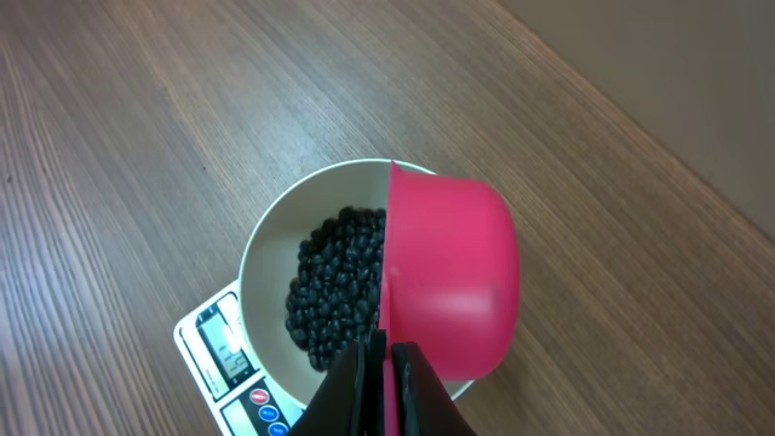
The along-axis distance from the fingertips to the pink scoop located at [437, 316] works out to 1.3 in.
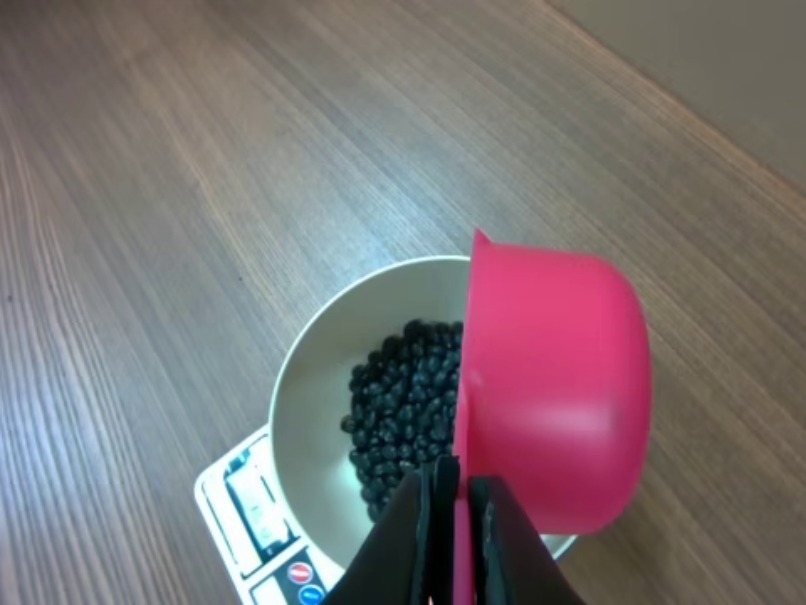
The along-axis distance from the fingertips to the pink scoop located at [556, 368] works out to 1.5 in.
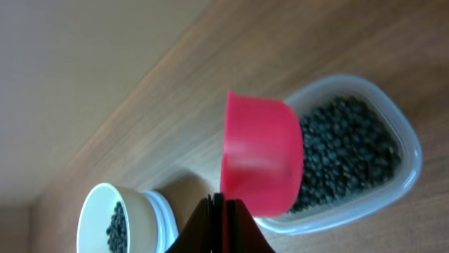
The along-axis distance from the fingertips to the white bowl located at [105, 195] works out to 9.6 in.
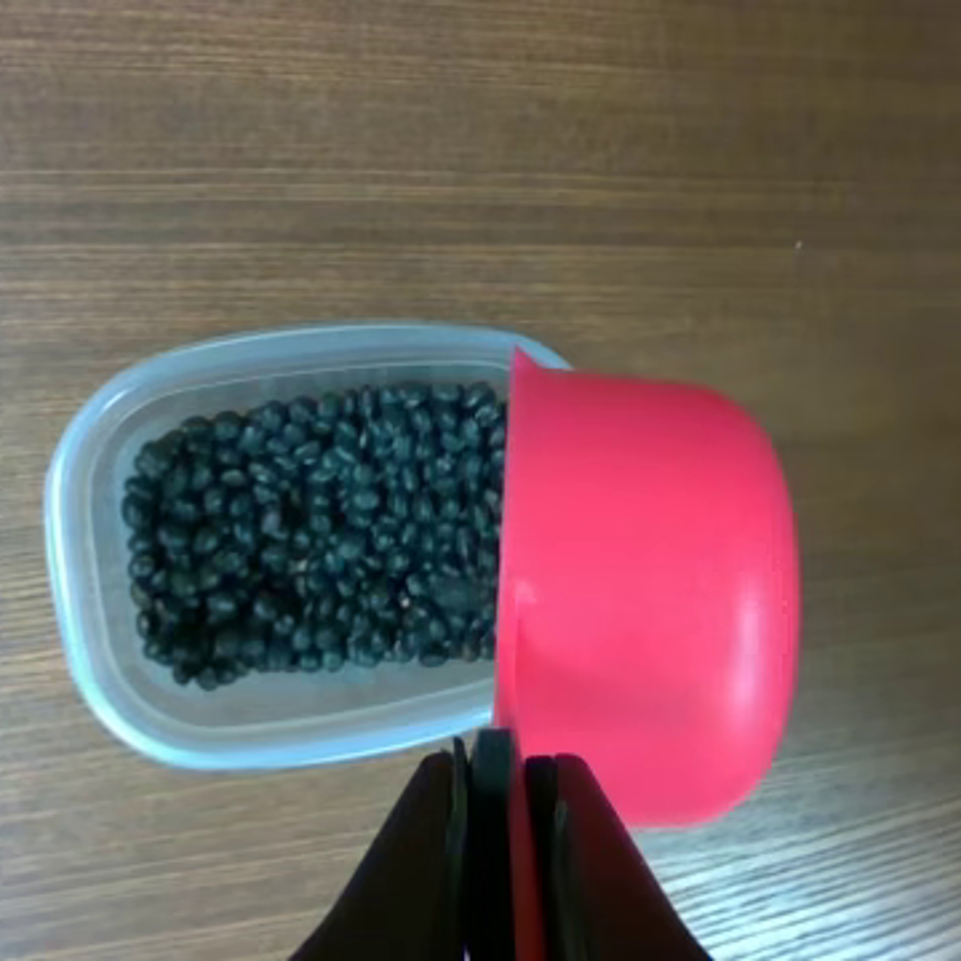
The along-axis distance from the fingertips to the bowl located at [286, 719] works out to 5.2 in.
